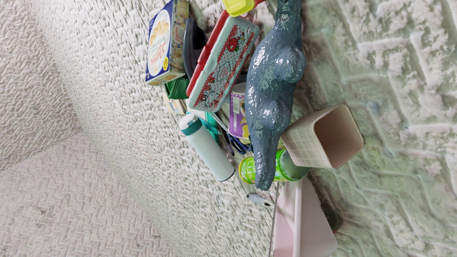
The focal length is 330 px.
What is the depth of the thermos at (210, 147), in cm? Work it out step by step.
Edge pixels: (184, 116), (228, 178)
Actual size parallel to the image plane ≈ 22.6 cm
Apparent size = √((228 - 184)² + (178 - 116)²) = 76 px
Depth = focal length · actual size / apparent size = 330 · 22.6 / 76 = 98.1 cm
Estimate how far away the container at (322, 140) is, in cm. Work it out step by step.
Edge pixels: (290, 156), (357, 125)
Actual size parallel to the image plane ≈ 13.5 cm
Apparent size = √((357 - 290)² + (156 - 125)²) = 74 px
Depth = focal length · actual size / apparent size = 330 · 13.5 / 74 = 60.2 cm
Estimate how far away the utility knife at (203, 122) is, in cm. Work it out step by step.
Edge pixels: (188, 111), (218, 134)
Actual size parallel to the image plane ≈ 11.5 cm
Apparent size = √((218 - 188)² + (134 - 111)²) = 38 px
Depth = focal length · actual size / apparent size = 330 · 11.5 / 38 = 99.9 cm
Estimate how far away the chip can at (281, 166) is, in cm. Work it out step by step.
Edge pixels: (238, 172), (309, 168)
Actual size parallel to the image plane ≈ 16.2 cm
Apparent size = √((309 - 238)² + (172 - 168)²) = 71 px
Depth = focal length · actual size / apparent size = 330 · 16.2 / 71 = 75.3 cm
